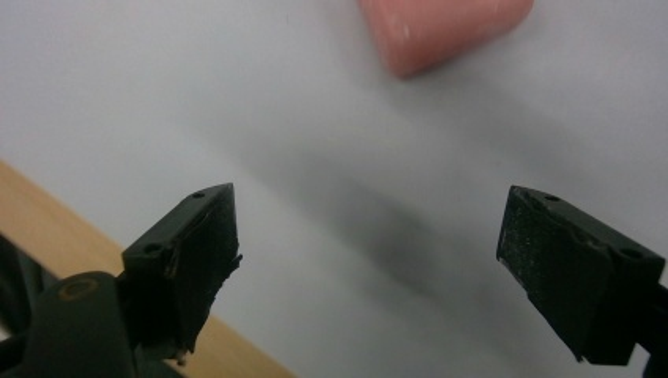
If I'm looking through this camera, how far away is the surface at (145, 107)?
=> 15.7 cm.
Compute the depth of the surface at (525, 126) in camera coordinates.
=> 13.8 cm.
Can you tell how far the surface at (605, 218) is from the camera?
=> 13.6 cm.
Of the surface at (70, 48) and the surface at (534, 68), which sits deeper in the scene?
=> The surface at (70, 48).
How far is the surface at (407, 163) from me, looking through this camera?
=> 14.4 cm.
Measure the surface at (70, 48) to the surface at (605, 218), straight line.
=> 24.8 cm.
depth of the surface at (352, 257)
=> 14.9 cm.
